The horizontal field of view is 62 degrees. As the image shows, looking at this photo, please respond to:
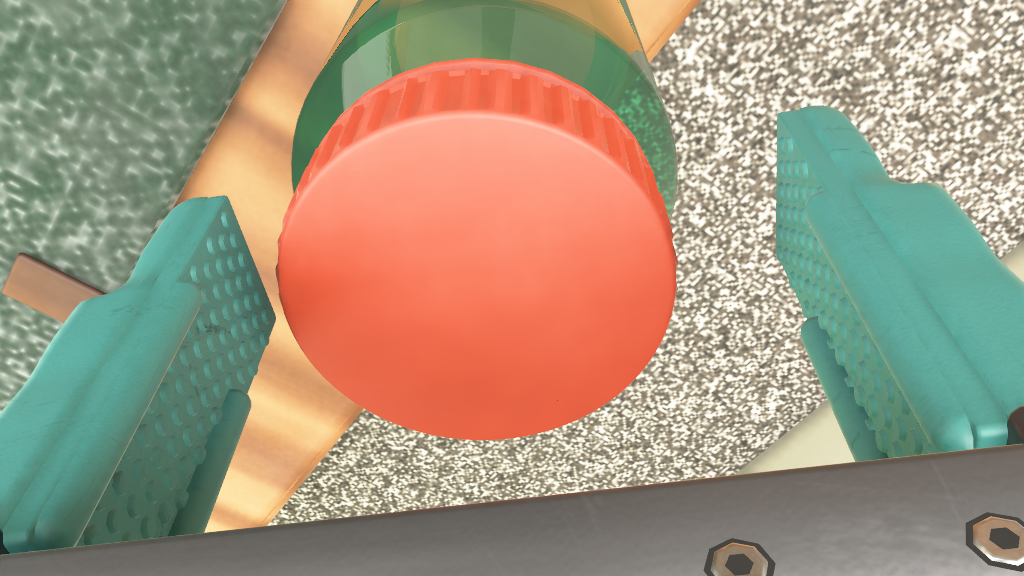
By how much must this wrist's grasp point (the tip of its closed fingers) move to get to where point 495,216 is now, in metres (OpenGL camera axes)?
(-0.002, 0.000, 0.017)

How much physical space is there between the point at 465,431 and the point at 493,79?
66 mm

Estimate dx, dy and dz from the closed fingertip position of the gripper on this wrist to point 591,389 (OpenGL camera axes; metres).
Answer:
(0.015, -0.030, -0.003)

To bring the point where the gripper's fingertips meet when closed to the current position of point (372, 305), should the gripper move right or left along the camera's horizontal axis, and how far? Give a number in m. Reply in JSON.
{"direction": "left", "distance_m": 0.023}

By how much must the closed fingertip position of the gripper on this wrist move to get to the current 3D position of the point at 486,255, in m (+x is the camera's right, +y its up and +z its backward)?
(-0.003, -0.006, 0.013)

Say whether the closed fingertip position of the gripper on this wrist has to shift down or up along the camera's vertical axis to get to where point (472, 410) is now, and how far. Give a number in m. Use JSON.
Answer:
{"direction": "down", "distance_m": 0.035}

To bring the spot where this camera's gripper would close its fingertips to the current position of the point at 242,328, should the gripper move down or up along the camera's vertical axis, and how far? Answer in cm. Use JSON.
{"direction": "down", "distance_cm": 1.9}

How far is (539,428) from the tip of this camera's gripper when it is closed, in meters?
0.04

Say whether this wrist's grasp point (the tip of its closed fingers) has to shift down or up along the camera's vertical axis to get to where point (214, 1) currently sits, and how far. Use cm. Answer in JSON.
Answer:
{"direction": "up", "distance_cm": 6.9}

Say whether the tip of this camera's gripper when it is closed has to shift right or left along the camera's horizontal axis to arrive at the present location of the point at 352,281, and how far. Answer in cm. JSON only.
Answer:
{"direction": "left", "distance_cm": 2.6}

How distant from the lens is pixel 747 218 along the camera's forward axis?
43.78 inches

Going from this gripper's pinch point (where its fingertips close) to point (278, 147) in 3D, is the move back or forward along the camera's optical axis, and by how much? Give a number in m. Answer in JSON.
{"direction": "forward", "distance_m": 0.120}

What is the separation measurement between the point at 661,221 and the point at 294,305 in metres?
0.06

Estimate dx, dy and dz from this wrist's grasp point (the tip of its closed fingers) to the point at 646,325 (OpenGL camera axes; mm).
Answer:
(24, -18, 5)

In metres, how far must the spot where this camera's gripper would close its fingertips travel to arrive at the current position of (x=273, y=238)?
0.16

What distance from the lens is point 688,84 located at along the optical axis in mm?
1009

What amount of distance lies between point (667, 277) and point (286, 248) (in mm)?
63

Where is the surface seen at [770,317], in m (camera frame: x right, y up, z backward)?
(0.365, -0.042, -1.203)

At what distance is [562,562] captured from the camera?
62mm

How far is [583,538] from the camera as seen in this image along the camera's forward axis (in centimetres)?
6.4
